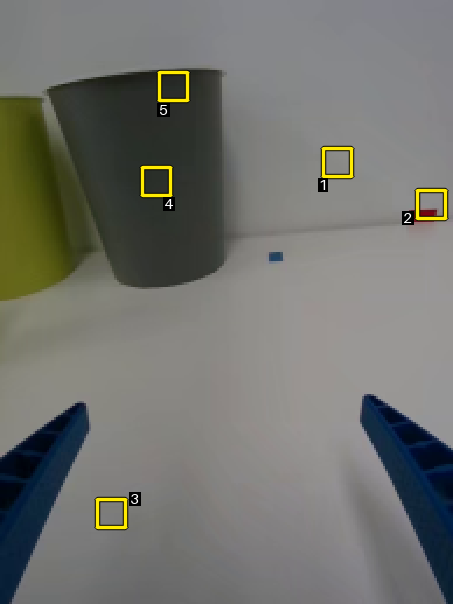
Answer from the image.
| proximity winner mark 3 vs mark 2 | Mark 3 |
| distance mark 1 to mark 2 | 171 millimeters |
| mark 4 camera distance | 398 millimeters |
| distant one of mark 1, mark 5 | Mark 1 |
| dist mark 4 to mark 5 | 92 millimeters |
